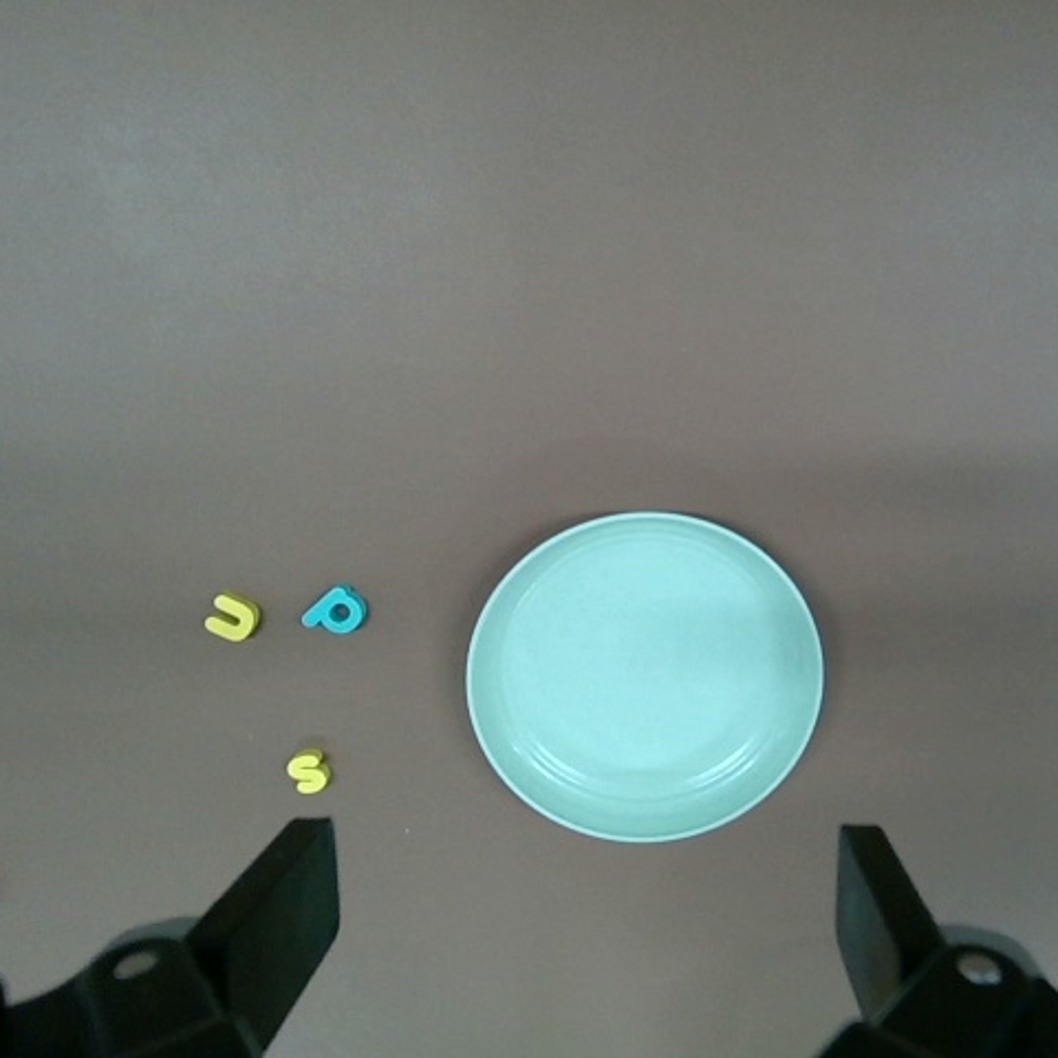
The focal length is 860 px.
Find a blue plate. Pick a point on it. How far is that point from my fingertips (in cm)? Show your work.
Where the fingertips would meet: pixel (595, 843), depth ~ 16.4 cm
Blue plate: pixel (642, 682), depth ~ 49.6 cm
Ahead = object depth - fingertip depth = 49.6 - 16.4 = 33.2 cm
Right of the fingertips ~ 0.6 cm
Down from the fingertips ~ 2.7 cm
Total distance = sqrt(ahead**2 + right**2 + down**2) = sqrt(33.2**2 + 0.6**2 + 2.7**2) = 33.3 cm
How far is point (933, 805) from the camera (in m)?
0.53
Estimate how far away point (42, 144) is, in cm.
41.8
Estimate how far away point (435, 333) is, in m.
0.45
